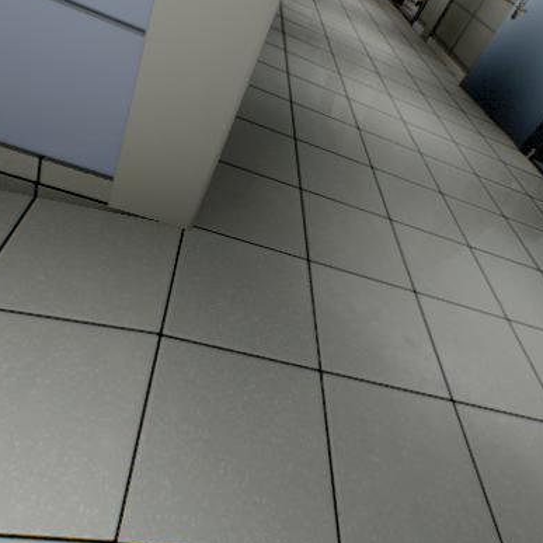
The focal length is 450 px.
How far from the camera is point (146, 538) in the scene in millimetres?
956

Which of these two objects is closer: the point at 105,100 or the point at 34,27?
the point at 34,27

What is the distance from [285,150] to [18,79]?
1.34 m

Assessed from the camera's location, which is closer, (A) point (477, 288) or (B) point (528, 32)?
(A) point (477, 288)

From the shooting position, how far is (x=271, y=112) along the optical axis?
260 cm

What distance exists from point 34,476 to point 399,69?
16.0 ft

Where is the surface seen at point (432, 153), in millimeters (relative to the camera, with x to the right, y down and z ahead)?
(1183, -873, 3209)

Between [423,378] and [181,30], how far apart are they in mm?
1332

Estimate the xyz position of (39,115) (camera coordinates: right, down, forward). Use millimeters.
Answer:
(-702, -477, 1337)

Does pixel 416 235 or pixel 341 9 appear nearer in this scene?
pixel 416 235

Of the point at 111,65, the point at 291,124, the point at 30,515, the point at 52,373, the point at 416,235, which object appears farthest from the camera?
the point at 291,124

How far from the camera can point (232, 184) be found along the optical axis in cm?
193

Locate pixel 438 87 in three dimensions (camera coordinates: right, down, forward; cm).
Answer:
(185, -204, 478)

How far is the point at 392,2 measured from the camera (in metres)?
8.34

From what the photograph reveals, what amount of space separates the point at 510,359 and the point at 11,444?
1743 mm

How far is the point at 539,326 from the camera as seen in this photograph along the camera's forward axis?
2121 mm

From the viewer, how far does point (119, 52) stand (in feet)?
3.96

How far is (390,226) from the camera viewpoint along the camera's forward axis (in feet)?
7.28

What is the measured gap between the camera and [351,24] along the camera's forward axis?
5.35m

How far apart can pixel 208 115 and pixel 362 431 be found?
40.5 inches

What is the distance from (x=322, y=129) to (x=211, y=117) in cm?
155

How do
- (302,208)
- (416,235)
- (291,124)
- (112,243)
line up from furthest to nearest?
(291,124) > (416,235) > (302,208) > (112,243)

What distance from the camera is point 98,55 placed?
1.21 m
